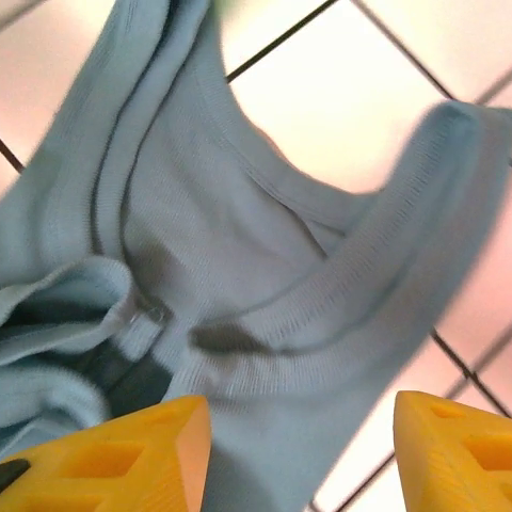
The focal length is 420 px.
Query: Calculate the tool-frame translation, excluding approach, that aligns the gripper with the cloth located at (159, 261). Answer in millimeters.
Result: left by 67 mm, down by 21 mm
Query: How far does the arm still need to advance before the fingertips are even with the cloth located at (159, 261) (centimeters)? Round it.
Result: ~12 cm
